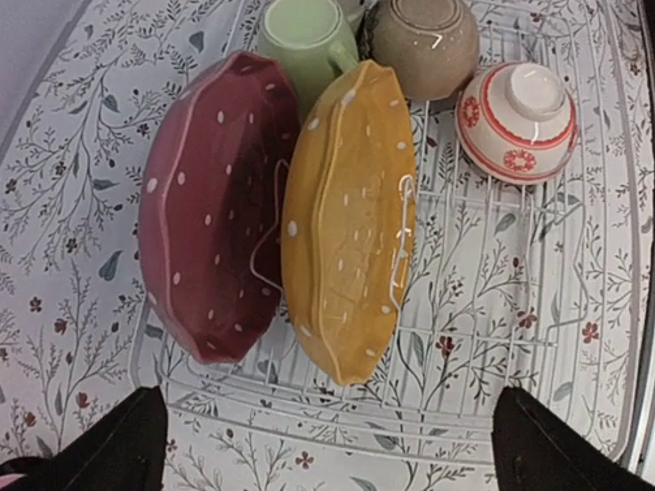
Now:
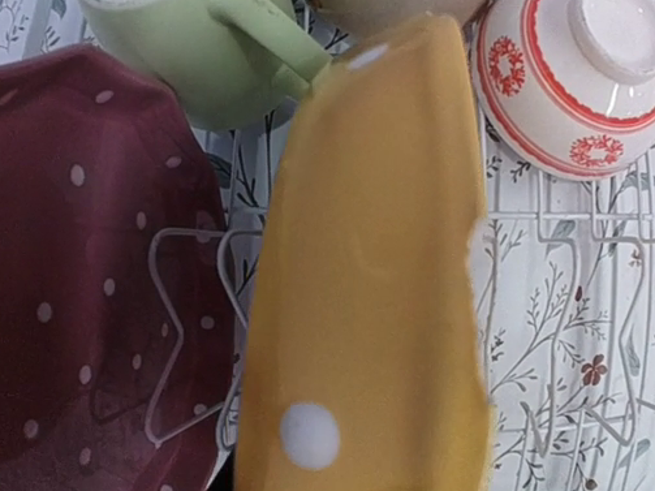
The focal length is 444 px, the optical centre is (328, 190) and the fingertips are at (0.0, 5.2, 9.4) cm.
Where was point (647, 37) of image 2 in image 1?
[547, 94]
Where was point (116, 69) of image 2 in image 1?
[281, 74]
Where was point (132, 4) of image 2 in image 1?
[293, 48]
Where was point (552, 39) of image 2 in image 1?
[495, 96]
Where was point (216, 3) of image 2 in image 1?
[331, 55]
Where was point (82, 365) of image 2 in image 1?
[231, 208]
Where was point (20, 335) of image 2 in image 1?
[217, 172]
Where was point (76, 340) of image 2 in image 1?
[233, 193]
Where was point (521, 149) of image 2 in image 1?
[478, 160]
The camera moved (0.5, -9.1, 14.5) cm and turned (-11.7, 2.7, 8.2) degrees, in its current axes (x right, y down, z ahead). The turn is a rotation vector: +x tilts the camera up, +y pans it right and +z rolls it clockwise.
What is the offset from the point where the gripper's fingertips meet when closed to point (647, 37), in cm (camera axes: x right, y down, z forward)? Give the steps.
Same point in image 1: (547, 94)
Lens distortion: too large to triangulate
Depth by eye ≈ 14.6 cm
Right of the camera ≈ 13.5 cm
Down from the camera ≈ -6.5 cm
Offset = (right, down, depth) - fingertips = (13.5, -6.5, 14.6) - (0.0, 5.2, 9.4) = (13.5, -11.7, 5.2) cm
Would the fingertips close on that exact spot? no
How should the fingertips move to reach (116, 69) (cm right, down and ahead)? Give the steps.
Same point in image 1: (281, 74)
Lens distortion: too large to triangulate
Depth by eye ≈ 12.2 cm
Right of the camera ≈ -6.5 cm
Down from the camera ≈ -3.7 cm
Offset = (right, down, depth) - fingertips = (-6.5, -3.7, 12.2) - (0.0, 5.2, 9.4) = (-6.5, -8.9, 2.8) cm
Would the fingertips close on that exact spot? no
